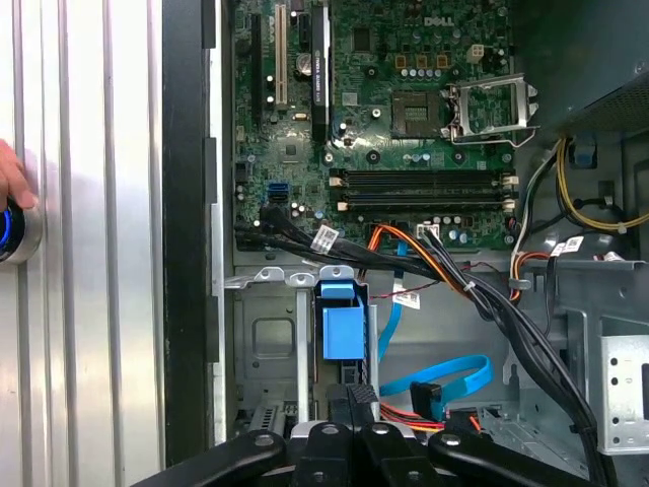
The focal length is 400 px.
depth at the disk located at (340,330) - 0.205 meters.
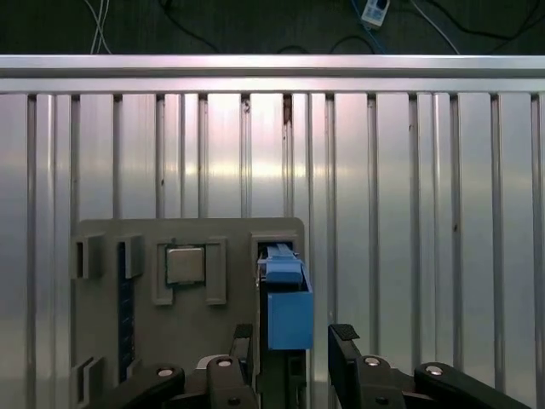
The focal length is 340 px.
depth at the processor chip located at (185,265) - 0.296 meters.
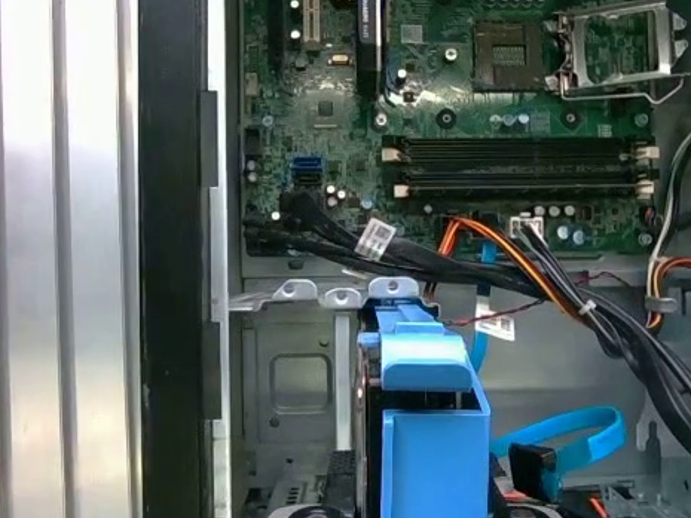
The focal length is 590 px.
depth at the motherboard located at (464,52) - 0.347 meters.
